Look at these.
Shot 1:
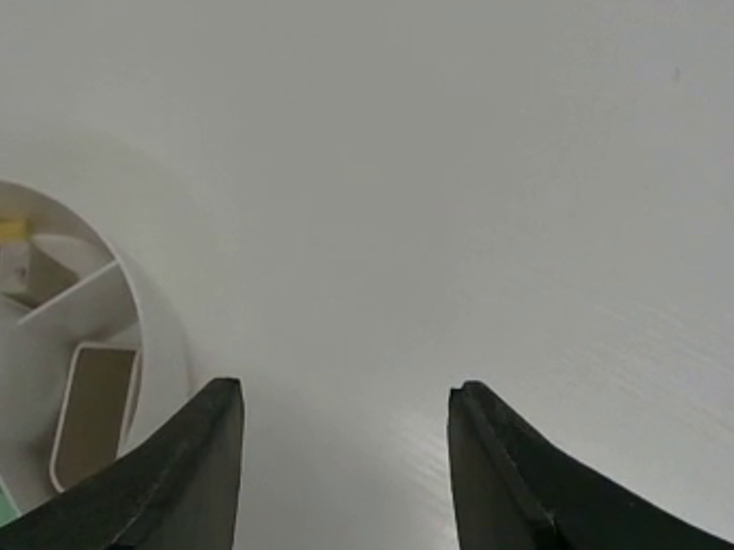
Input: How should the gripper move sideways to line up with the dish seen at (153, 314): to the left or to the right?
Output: left
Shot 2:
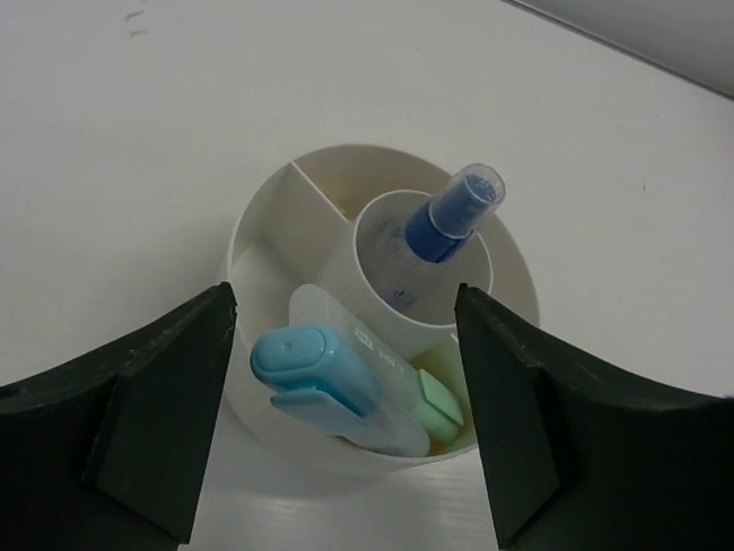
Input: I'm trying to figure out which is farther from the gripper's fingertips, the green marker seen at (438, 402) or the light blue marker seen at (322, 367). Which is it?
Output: green marker
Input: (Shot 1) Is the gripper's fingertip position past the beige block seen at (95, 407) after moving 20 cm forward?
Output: yep
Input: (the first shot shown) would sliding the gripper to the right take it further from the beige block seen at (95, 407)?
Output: yep
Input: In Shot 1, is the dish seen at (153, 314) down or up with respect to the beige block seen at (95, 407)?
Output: up
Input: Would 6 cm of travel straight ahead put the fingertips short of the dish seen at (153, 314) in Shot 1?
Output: yep
